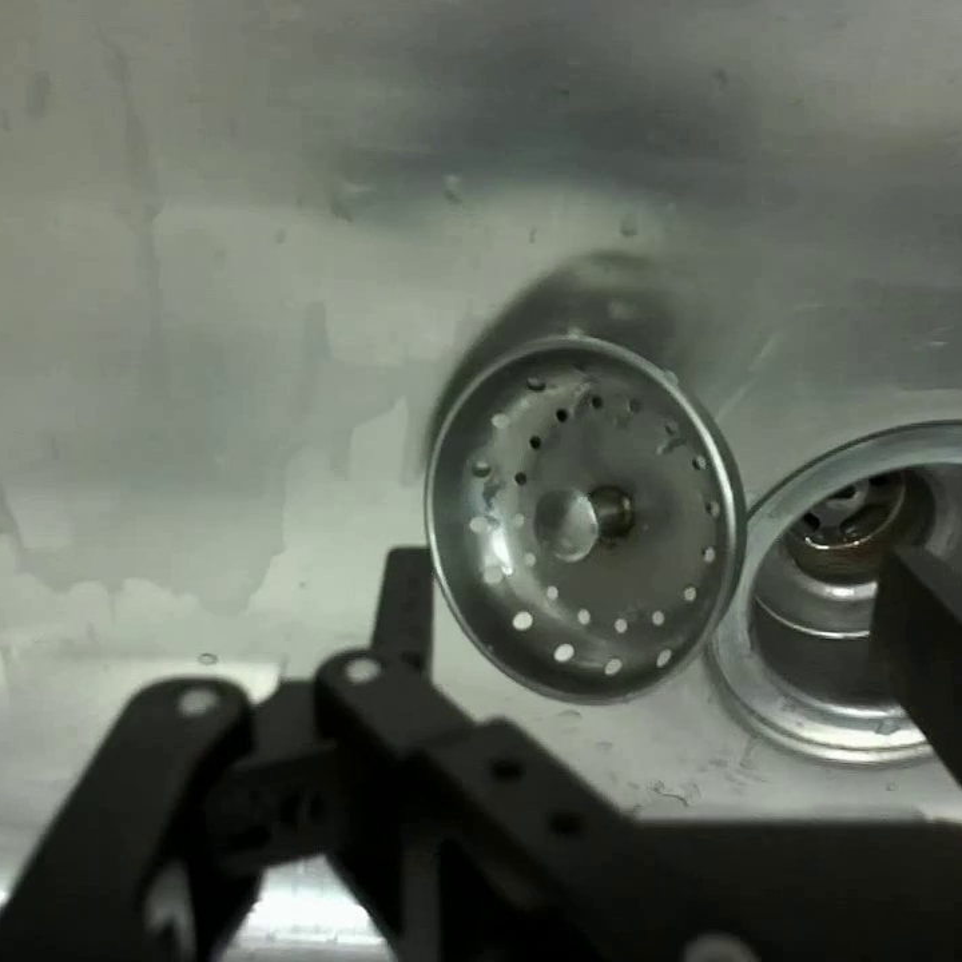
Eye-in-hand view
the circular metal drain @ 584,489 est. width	7.7 cm
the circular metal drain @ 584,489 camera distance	23.4 cm
